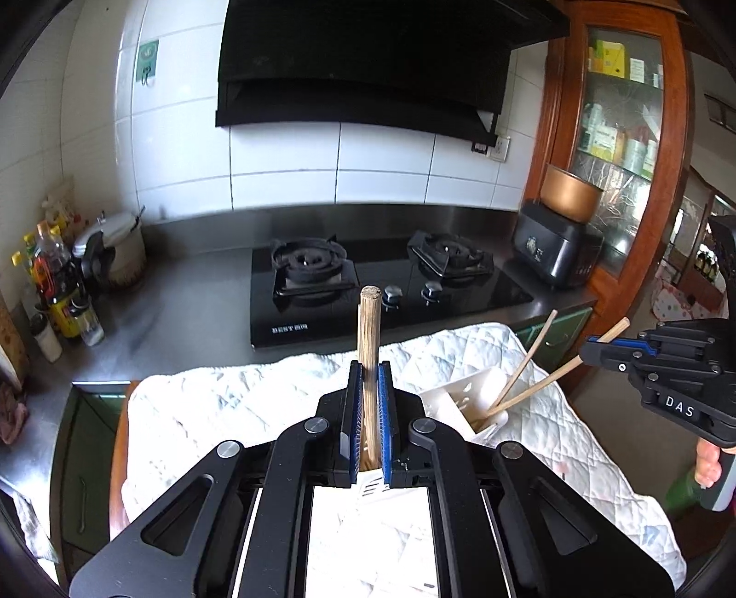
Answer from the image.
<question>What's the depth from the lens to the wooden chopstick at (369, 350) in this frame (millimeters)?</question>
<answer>118</answer>
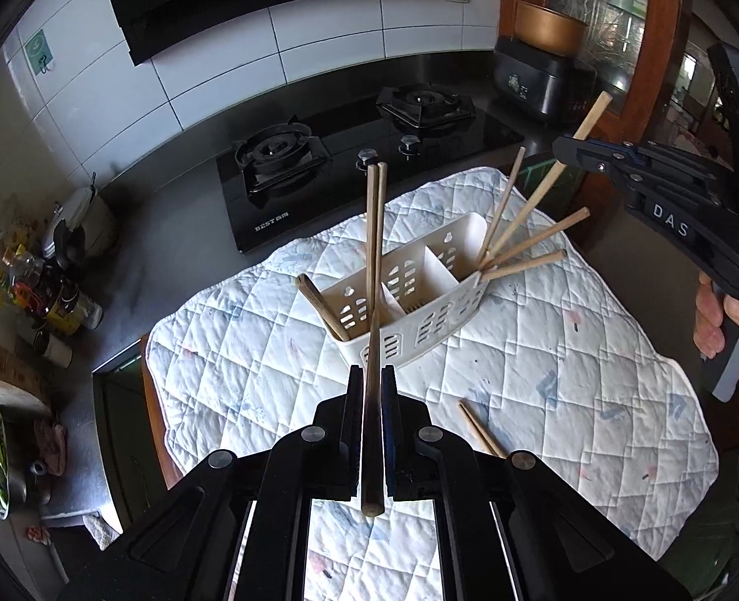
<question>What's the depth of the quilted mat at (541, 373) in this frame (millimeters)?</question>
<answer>353</answer>
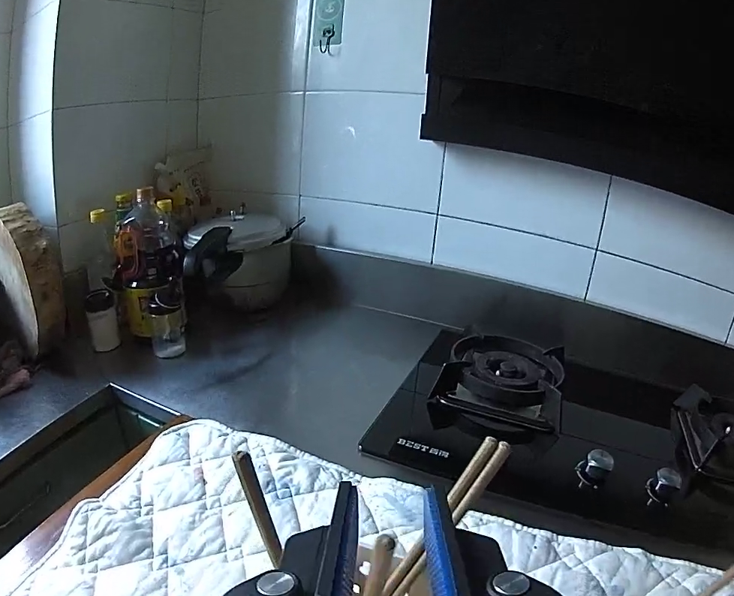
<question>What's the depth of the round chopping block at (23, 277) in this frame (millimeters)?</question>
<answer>630</answer>
